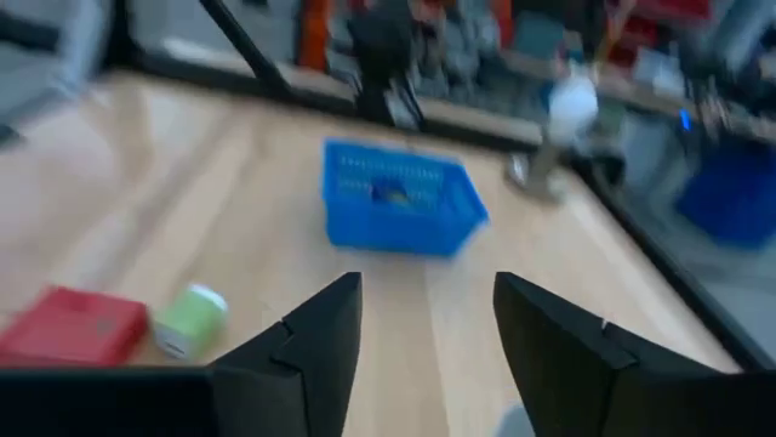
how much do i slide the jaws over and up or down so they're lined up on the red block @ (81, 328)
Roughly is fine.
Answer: Just 179 mm left and 75 mm down.
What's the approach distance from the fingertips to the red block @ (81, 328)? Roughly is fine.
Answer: 84 mm or so.
